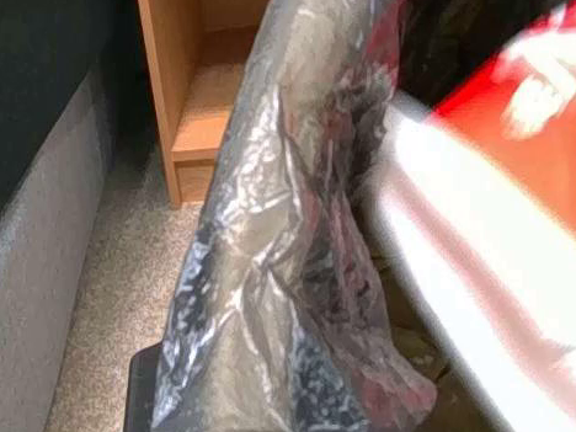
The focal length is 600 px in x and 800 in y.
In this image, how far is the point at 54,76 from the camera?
0.53 m

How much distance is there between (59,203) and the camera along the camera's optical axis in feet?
1.88

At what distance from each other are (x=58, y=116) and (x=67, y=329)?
16.8 centimetres

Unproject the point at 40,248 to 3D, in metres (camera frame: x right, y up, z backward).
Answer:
(-0.219, -0.020, -0.501)

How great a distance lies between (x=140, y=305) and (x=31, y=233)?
17.5cm

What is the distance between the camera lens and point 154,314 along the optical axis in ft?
2.05

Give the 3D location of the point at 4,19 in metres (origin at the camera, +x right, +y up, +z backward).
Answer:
(-0.222, 0.118, -0.445)

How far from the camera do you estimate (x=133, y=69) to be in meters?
0.91

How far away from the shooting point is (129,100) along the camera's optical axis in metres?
0.92

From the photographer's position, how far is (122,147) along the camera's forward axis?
2.776ft

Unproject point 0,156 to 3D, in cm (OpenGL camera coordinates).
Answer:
(-22.1, 3.6, -43.2)

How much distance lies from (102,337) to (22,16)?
0.859 ft

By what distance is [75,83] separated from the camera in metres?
0.57

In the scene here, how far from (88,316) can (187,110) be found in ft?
0.92

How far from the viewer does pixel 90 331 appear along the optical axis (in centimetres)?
61.6

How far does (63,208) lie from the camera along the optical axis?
0.58 meters
